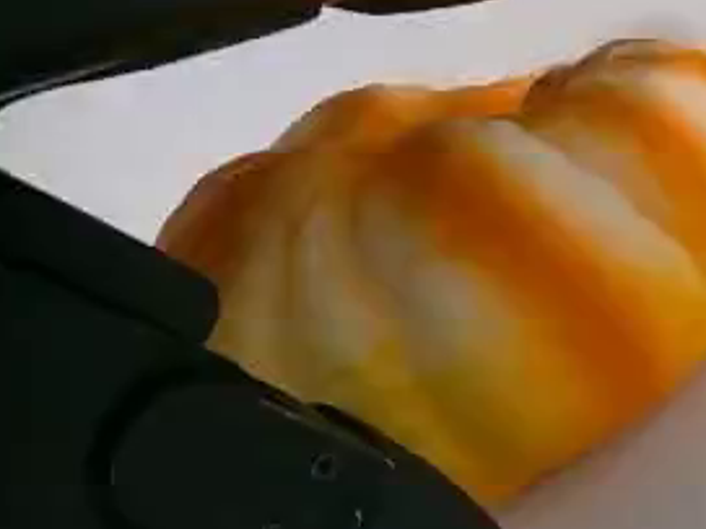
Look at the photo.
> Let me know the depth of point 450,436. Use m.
0.122 m
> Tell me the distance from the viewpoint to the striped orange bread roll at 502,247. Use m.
0.122 m
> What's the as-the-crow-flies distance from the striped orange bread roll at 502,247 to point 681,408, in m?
0.033 m
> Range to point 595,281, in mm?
121 mm
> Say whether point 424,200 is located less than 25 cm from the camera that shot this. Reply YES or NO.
YES
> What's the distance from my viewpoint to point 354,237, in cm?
12.8 cm
